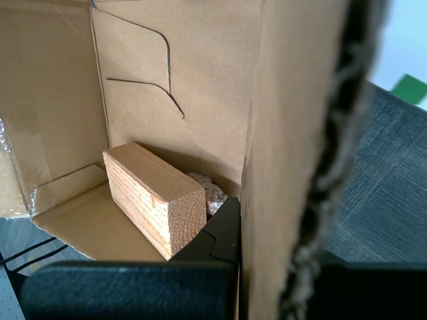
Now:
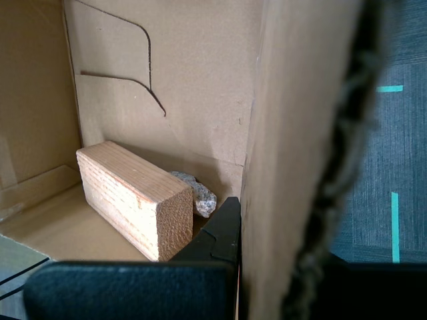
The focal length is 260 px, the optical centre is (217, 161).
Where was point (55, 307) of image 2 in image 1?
on the gripper
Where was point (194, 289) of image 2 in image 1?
on the gripper
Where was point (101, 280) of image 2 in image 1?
on the gripper
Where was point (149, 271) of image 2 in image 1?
on the gripper
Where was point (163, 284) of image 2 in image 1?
on the gripper
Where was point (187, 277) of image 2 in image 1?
on the gripper
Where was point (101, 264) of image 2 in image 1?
on the gripper
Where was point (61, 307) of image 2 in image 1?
on the gripper
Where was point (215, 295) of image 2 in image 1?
on the gripper
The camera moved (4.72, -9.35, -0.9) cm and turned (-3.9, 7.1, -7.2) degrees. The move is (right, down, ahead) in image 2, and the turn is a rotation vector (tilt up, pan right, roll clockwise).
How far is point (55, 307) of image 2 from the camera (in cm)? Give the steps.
Same point in image 1: it moves with the camera, so can't triangulate
Depth ≈ 3.5 cm
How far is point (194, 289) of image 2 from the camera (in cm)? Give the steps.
Same point in image 1: it moves with the camera, so can't triangulate
Depth ≈ 3.4 cm
